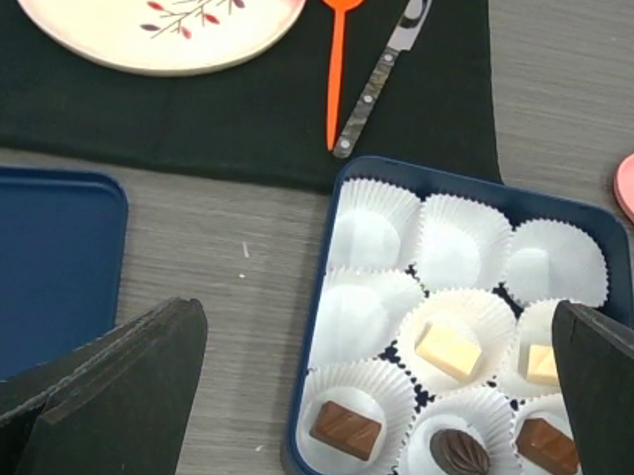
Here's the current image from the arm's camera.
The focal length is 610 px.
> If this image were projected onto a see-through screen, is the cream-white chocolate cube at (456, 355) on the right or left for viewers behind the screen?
Left
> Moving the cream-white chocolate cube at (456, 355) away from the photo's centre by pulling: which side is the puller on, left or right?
Right
